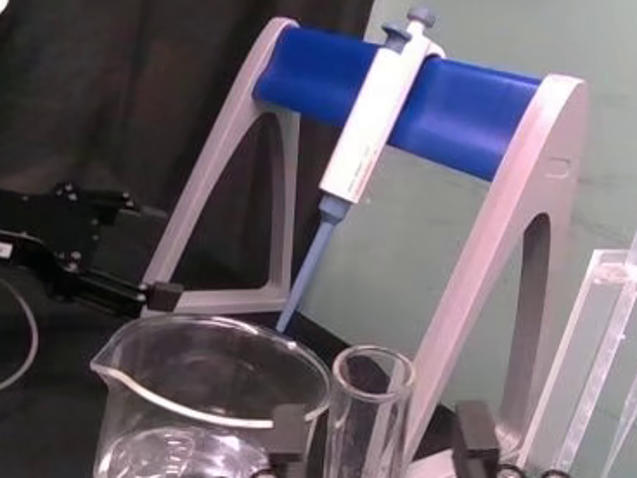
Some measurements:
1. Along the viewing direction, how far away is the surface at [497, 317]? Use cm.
The camera is separated from the surface at [497, 317] by 86.6 cm.
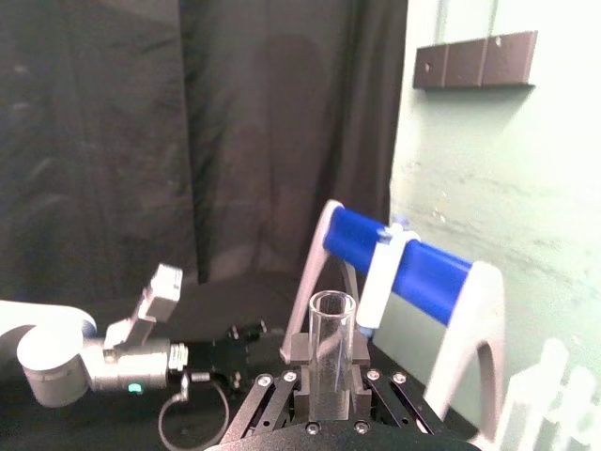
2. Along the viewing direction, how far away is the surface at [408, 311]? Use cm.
The camera is separated from the surface at [408, 311] by 101.5 cm.
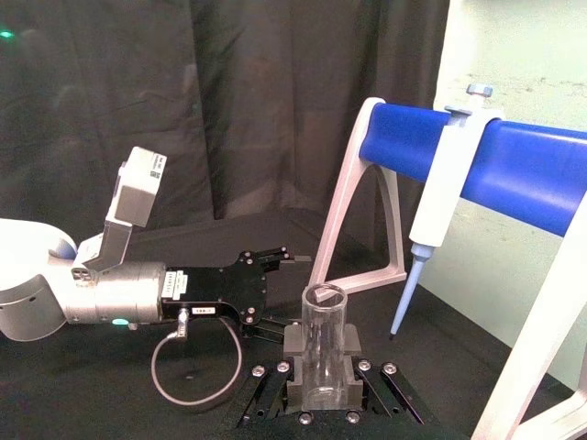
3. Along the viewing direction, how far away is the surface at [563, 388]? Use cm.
The camera is separated from the surface at [563, 388] by 38.5 cm.
